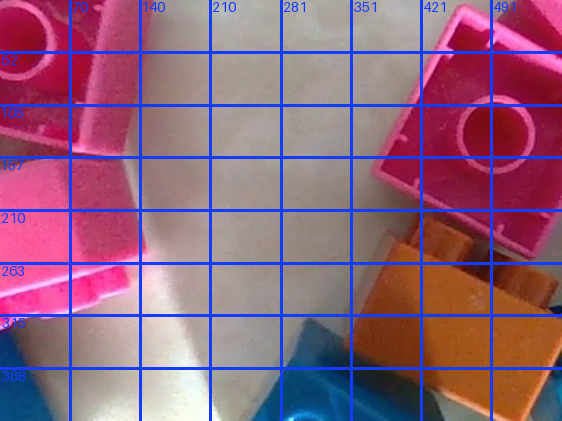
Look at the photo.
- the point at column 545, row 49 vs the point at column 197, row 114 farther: The point at column 197, row 114.
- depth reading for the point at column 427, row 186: 11.0 centimeters.
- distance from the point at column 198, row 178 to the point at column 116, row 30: 3.3 centimeters.
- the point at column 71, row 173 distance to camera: 11.0 centimeters.
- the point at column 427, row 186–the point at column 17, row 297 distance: 7.1 centimeters.
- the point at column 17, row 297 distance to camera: 11.5 centimeters.
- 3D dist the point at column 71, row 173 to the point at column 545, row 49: 8.1 centimeters.
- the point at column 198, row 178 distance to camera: 13.6 centimeters.
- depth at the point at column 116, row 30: 11.7 centimeters.
